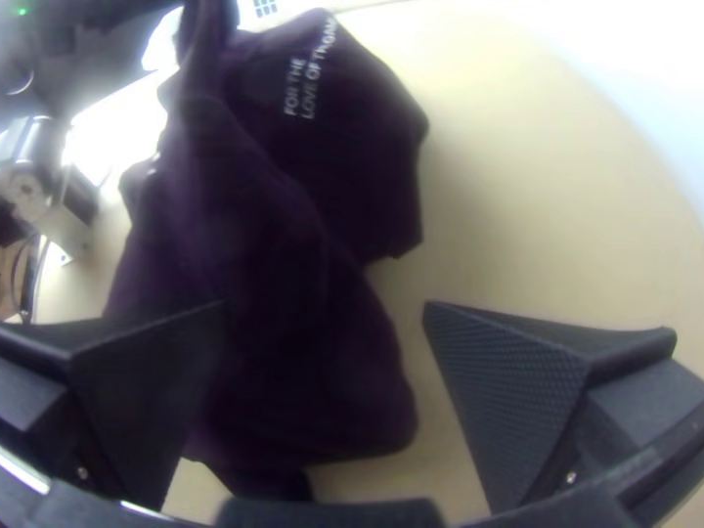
<question>The point at column 459, row 152 or the point at column 486, row 455, farther from camera?</question>
<answer>The point at column 459, row 152, I'd say.</answer>
<question>Which one is more distant from the lens: the point at column 354, row 91 or the point at column 600, row 302?</question>
<answer>The point at column 600, row 302 is deeper.</answer>
<question>Find the depth of the point at column 93, row 120.</question>
<answer>Approximately 36.9 centimeters.</answer>
<question>From where this photo was taken, how far away is the point at column 219, row 492?</question>
<answer>Somewhere near 18.6 centimeters.</answer>
<question>From the point at column 354, row 91, how far is the point at column 600, row 302?</question>
<answer>Best guess: 24.8 centimeters.</answer>
<question>Kindly provide the distance between the point at column 459, row 152 and the point at column 264, row 233.</question>
<answer>Just about 23.2 centimeters.</answer>
<question>please estimate depth for the point at column 264, row 233</question>
<answer>That's 11.9 centimeters.</answer>
<question>What is the direct line distance between the point at column 93, row 120 and the point at column 219, row 492?</question>
<answer>Just about 52.2 centimeters.</answer>
